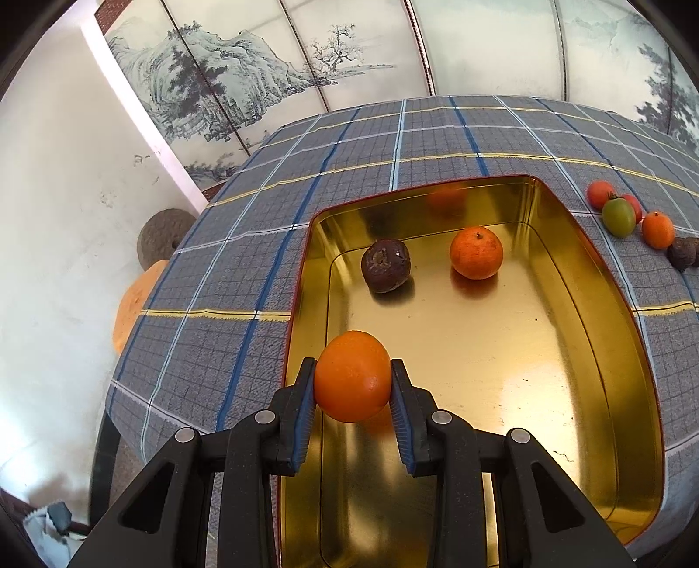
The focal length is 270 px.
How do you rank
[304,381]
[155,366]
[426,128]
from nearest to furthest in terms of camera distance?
[304,381] → [155,366] → [426,128]

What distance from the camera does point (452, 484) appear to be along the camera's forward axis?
0.048 metres

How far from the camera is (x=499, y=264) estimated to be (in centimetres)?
16.0

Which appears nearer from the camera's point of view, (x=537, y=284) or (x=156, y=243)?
(x=537, y=284)

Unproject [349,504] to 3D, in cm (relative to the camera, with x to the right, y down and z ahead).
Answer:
(0.0, 11.6, 11.7)

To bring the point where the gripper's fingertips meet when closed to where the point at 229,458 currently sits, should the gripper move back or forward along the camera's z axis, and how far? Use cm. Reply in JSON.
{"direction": "back", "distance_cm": 7.5}

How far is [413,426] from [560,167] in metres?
0.335

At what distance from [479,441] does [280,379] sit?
0.469 ft

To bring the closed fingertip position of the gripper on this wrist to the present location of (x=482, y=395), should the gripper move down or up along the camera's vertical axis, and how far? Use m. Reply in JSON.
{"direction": "down", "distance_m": 0.022}

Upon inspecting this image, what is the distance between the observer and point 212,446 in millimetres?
65

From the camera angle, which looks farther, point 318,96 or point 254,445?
point 318,96

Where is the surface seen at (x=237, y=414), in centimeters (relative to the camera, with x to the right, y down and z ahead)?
(-8.2, 8.6, 16.9)

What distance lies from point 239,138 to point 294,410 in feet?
4.805

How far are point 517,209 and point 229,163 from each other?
1524 millimetres

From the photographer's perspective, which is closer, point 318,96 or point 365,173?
point 365,173

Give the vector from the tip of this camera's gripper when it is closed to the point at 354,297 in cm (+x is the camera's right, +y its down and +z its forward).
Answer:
(0.3, -3.4, 6.9)

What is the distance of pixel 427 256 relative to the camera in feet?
0.656

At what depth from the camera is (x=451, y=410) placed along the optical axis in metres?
0.133

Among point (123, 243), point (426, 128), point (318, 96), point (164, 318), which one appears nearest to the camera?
point (164, 318)

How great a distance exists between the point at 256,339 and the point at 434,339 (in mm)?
136

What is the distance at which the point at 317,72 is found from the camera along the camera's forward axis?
81.5 cm

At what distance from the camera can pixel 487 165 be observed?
0.825 ft

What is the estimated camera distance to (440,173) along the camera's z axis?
0.866 feet

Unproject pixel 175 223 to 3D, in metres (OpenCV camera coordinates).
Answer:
(-1.032, -0.423, 1.301)

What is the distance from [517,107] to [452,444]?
0.573 m

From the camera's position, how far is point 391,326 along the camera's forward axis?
0.578ft

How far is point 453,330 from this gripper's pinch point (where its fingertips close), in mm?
73
